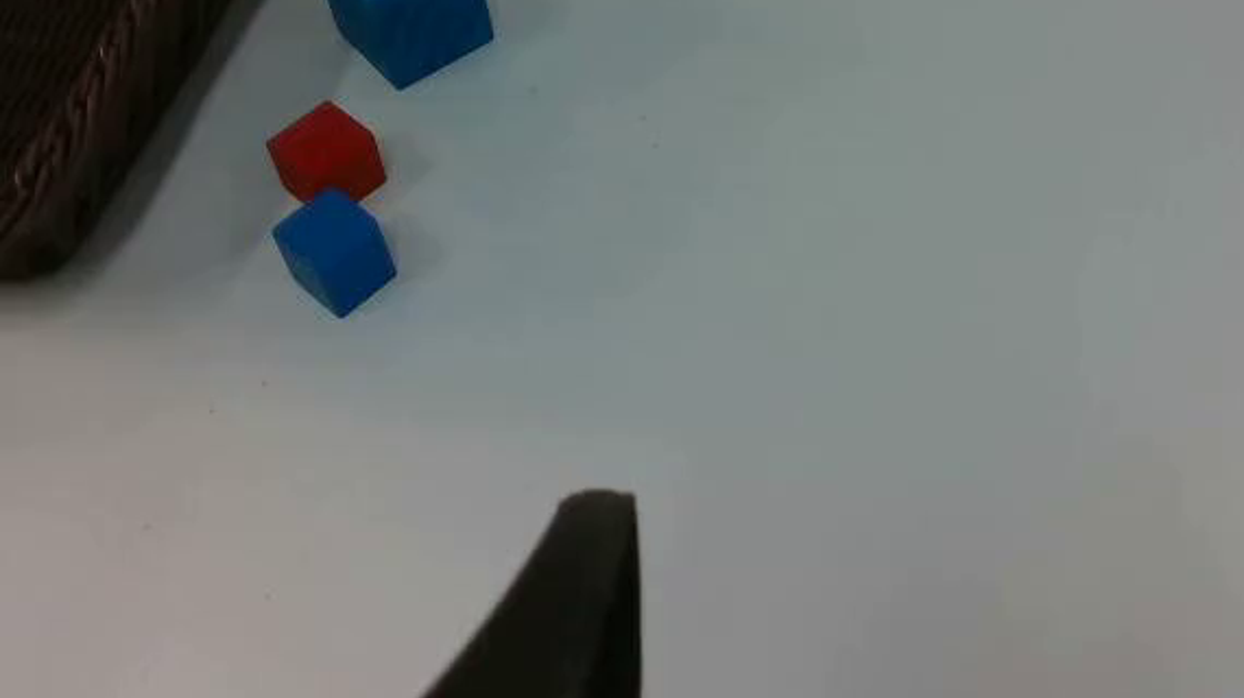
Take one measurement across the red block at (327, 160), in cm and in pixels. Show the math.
Actual size ≈ 4.1 cm
Endpoints: (285, 189), (372, 131)
Size in the image = sqrt((372 - 285)^2 + (189 - 131)^2) = 105 px
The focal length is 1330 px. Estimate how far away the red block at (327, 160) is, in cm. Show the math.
Distance from the camera = focal length * actual size / size in the image = 1330 * 4.1 / 105 = 51.9 cm
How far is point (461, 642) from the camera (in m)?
0.404
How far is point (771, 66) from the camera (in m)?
0.566
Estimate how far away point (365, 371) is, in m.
0.471
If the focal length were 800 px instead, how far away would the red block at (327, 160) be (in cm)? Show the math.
Distance from the camera = focal length * actual size / size in the image = 800 * 4.1 / 105 = 31.2 cm
